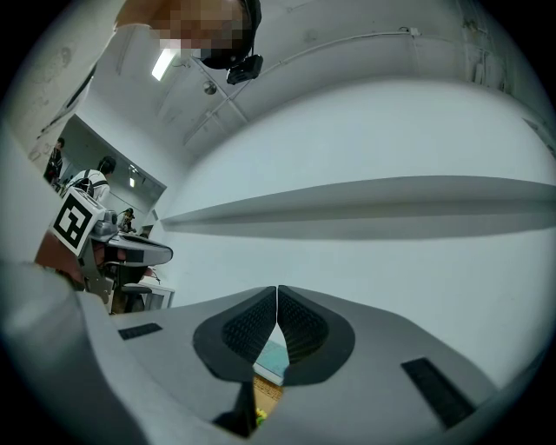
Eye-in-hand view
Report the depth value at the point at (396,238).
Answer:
38.7 centimetres
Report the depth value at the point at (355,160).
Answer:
44.9 centimetres
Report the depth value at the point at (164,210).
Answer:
223.0 centimetres
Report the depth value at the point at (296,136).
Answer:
77.6 centimetres
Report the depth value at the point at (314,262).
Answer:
52.1 centimetres
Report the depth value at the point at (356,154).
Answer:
46.0 centimetres
